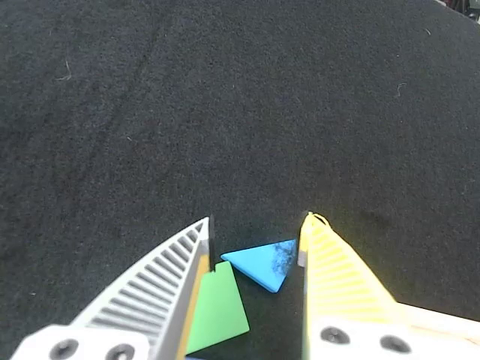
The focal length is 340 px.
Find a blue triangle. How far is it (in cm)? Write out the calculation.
Location: (262, 264)
Endpoints: (258, 246), (267, 290)
Span in pixels = sqrt((267 - 258)^2 + (290 - 246)^2) = 45 px
Physical span: about 2.3 cm
Depth = focal length * physical span / span in pixels = 340 * 2.3 / 45 = 17.4 cm
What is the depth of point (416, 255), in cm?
20.8
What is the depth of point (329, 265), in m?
0.11
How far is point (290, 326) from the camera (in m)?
0.18
